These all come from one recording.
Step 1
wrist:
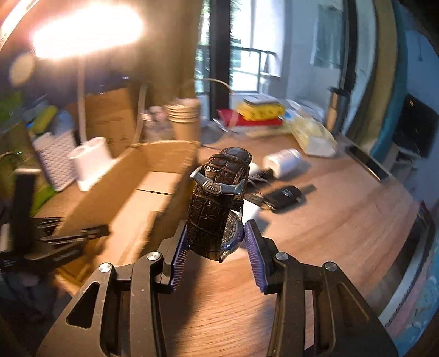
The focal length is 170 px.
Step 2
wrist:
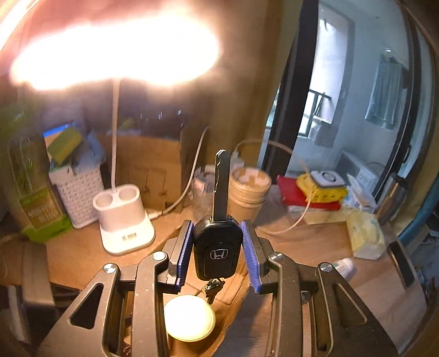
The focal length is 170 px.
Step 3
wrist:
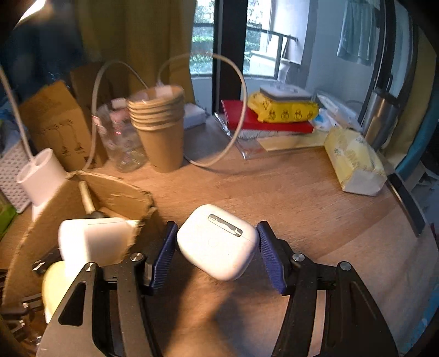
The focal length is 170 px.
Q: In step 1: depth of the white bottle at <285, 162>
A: About 0.292 metres from the camera.
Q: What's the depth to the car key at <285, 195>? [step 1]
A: Its depth is about 0.255 metres.
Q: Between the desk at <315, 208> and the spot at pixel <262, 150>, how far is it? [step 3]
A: Roughly 0.135 metres in a straight line.
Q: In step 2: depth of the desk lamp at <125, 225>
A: It's 0.269 metres away.
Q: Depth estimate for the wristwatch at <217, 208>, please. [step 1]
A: That's 0.091 metres.
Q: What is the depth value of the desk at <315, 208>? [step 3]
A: The depth is 0.199 metres.
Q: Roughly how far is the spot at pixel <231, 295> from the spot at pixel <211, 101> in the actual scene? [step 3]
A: Around 0.482 metres, point to point.
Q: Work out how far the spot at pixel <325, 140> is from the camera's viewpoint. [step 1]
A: I'd say 0.336 metres.
